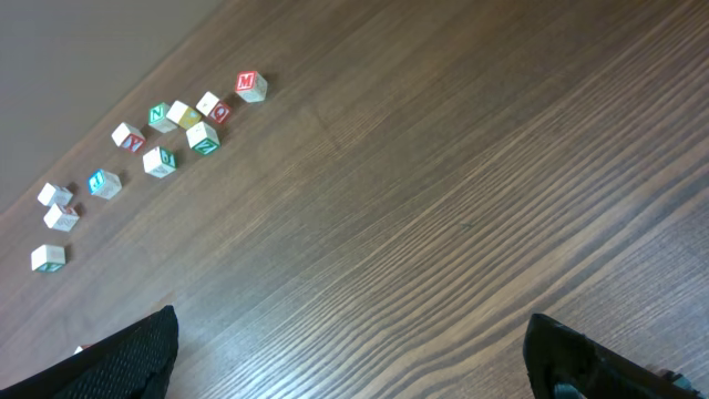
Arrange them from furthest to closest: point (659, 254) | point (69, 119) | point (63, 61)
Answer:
point (69, 119)
point (63, 61)
point (659, 254)

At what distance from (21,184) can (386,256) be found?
0.684m

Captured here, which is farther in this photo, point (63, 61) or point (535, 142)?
point (63, 61)

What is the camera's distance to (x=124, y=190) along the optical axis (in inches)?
22.06

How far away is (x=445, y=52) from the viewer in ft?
1.439

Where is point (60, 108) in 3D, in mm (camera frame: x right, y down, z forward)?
(-478, -148, 585)

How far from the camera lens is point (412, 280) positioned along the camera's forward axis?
37.3 cm

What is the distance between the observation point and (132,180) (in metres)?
0.561

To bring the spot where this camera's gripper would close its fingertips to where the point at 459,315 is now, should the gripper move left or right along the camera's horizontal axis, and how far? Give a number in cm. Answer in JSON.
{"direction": "right", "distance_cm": 10.5}

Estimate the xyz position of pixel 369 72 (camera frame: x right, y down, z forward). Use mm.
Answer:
(24, -164, 468)

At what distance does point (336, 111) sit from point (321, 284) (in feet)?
0.720

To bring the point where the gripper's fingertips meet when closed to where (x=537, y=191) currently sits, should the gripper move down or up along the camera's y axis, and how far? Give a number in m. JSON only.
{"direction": "up", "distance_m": 0.042}

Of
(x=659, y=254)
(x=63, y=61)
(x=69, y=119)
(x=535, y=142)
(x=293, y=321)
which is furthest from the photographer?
(x=69, y=119)

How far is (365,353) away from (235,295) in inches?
6.92

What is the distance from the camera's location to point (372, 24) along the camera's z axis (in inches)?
19.31

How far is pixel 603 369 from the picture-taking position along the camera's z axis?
6.6cm

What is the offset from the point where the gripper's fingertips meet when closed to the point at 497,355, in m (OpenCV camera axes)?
(0.135, 0.109, 0.233)

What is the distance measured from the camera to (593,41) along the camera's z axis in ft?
1.251

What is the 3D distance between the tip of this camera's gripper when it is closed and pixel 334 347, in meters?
0.311

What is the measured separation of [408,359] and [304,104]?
1.112ft

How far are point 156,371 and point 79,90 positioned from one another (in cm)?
67.3

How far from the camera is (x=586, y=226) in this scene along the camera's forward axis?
33.3 centimetres

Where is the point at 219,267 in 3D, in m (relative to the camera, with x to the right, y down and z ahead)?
(-0.167, 0.089, 0.458)

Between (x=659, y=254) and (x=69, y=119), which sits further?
(x=69, y=119)

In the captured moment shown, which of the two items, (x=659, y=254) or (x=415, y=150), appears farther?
(x=415, y=150)

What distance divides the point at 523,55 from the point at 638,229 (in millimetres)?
217

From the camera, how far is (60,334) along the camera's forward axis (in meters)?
0.517
